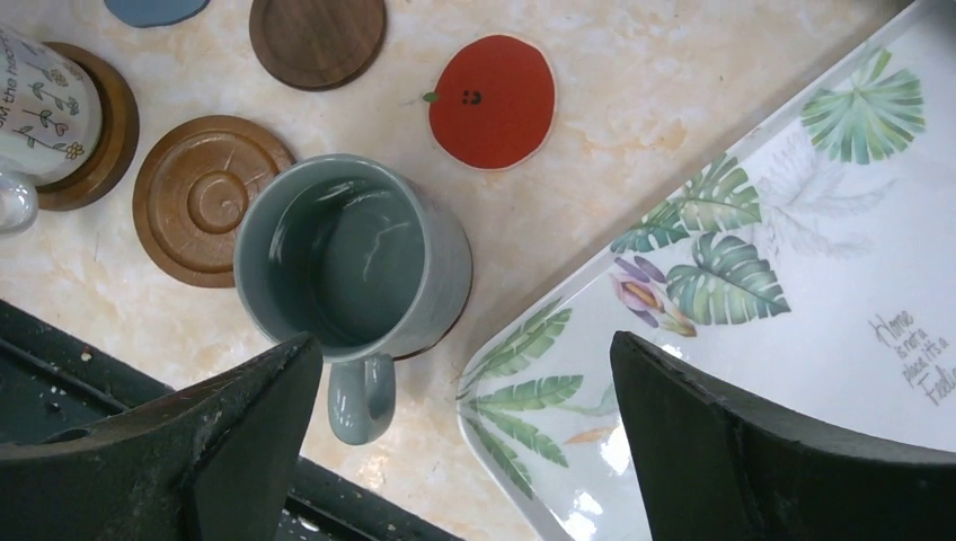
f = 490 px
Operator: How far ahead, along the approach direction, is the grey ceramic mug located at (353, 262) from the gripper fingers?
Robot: About 0.116 meters
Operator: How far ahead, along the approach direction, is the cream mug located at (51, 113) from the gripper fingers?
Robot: About 0.166 meters
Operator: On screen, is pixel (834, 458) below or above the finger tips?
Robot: Below
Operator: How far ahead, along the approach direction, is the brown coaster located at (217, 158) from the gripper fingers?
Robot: About 0.173 meters
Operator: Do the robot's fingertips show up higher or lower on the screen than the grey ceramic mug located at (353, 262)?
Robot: Lower
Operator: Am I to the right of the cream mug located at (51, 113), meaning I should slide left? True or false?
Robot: True
